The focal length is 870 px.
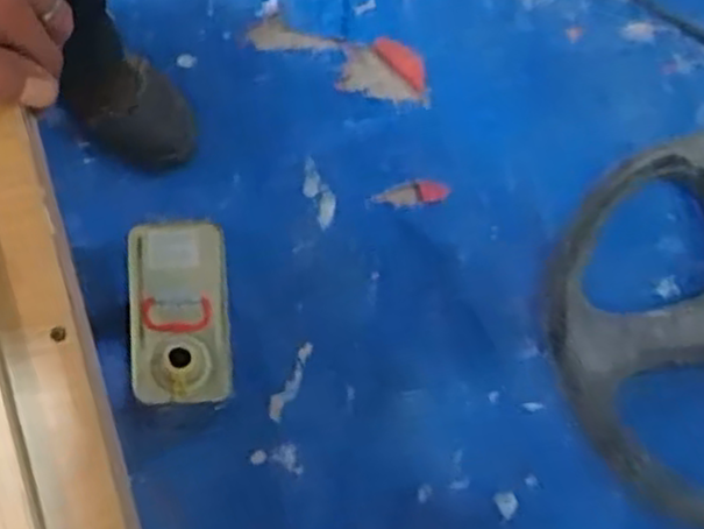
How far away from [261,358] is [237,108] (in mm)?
324

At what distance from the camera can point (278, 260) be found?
3.441ft

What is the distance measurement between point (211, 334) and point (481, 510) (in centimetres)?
41.8

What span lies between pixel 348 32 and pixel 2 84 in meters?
0.846

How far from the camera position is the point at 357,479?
1.000 meters

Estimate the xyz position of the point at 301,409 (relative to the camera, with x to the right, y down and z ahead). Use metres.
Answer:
(-0.061, 0.165, 1.005)

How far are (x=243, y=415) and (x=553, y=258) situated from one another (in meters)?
0.425

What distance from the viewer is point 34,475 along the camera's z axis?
34.0 cm

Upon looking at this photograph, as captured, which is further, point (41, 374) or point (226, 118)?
point (226, 118)

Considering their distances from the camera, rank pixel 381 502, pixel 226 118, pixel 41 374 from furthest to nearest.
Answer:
pixel 226 118, pixel 381 502, pixel 41 374

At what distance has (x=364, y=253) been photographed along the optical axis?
42.66 inches

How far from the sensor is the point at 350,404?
3.364 ft

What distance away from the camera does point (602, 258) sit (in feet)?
3.900

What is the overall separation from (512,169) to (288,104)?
0.961 feet

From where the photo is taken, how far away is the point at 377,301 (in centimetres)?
107.3

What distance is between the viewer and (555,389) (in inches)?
42.27

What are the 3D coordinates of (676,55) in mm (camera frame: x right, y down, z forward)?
(393, -265, 1238)

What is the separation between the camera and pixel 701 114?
1.277 meters

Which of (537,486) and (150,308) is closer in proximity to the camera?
(150,308)

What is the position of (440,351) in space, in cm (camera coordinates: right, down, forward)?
(9.4, 10.2, 107.2)

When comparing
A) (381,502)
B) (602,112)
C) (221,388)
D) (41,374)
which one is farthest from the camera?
(602,112)

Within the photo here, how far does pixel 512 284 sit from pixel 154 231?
485 mm

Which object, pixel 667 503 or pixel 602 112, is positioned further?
pixel 602 112
